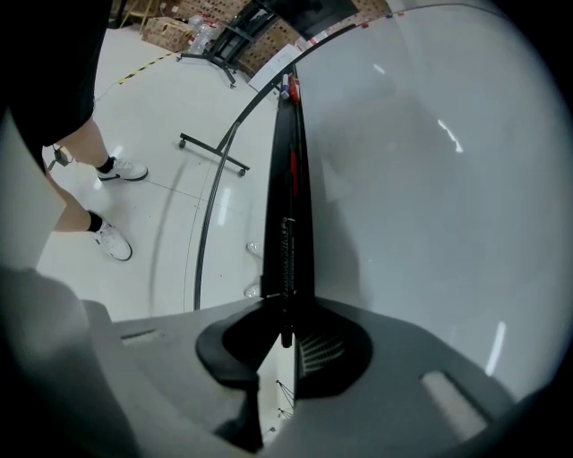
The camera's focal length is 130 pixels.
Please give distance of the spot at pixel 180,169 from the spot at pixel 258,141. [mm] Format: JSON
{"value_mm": 965}
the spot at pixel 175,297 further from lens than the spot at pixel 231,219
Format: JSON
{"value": false}
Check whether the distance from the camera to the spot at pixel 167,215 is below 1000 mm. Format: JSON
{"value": true}
